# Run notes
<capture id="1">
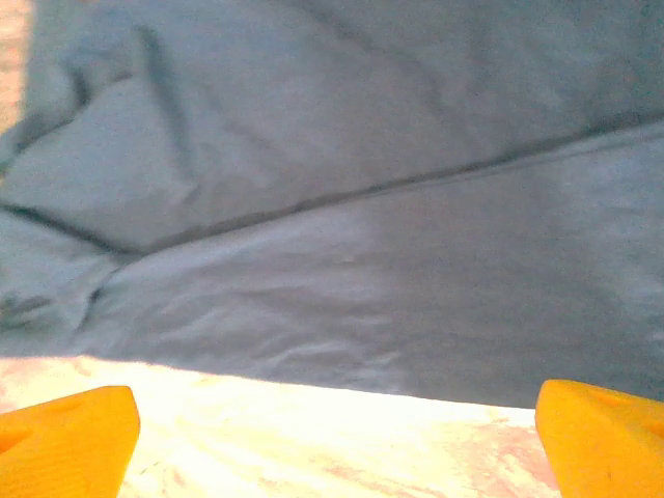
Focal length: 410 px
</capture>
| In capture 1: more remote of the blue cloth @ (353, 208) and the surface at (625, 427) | The blue cloth @ (353, 208). |
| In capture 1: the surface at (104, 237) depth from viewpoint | 341 millimetres. |
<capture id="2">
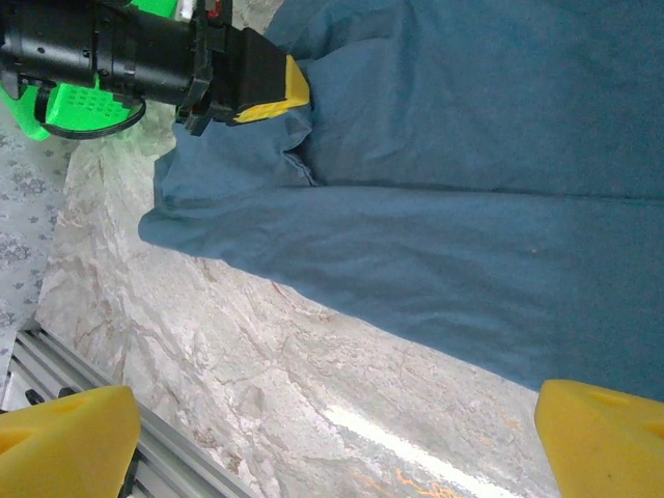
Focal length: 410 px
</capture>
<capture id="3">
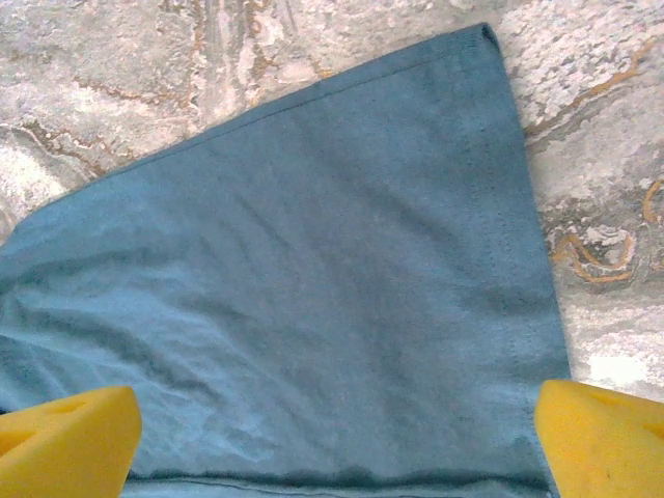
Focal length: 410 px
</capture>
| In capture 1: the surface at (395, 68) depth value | 215 millimetres. |
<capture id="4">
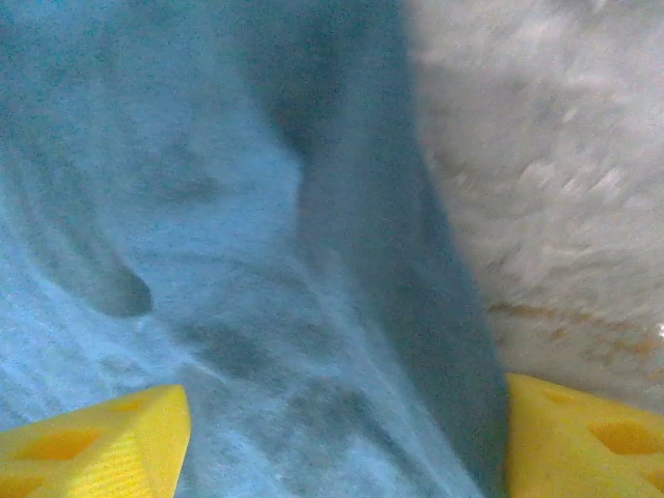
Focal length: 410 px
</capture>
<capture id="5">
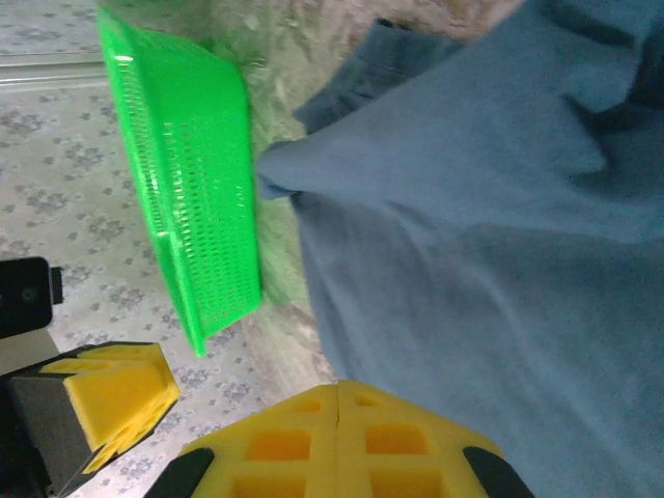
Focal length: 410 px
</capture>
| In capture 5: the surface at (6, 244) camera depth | 580 millimetres. |
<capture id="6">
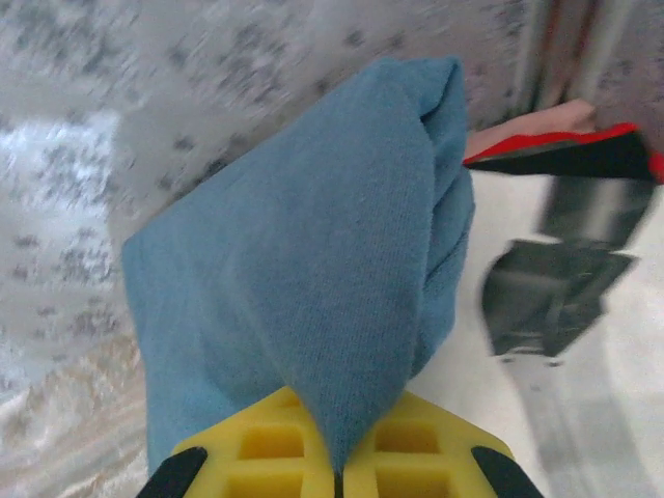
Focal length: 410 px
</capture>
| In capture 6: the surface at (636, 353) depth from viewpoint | 168 millimetres. |
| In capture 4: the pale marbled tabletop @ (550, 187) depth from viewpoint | 72 millimetres. |
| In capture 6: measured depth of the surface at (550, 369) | 177 millimetres. |
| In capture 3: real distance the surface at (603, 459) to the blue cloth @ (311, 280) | 130 millimetres. |
